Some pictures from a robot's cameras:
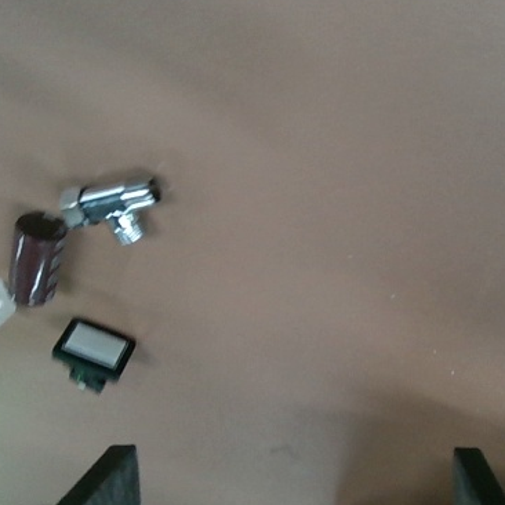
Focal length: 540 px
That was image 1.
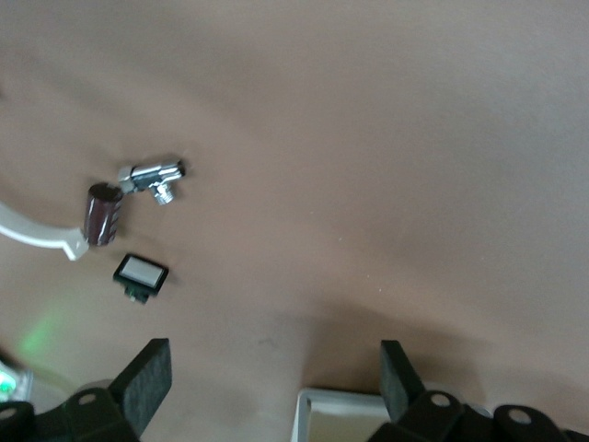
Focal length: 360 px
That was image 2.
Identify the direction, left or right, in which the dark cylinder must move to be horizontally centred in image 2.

Right

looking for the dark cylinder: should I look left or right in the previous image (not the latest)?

Left

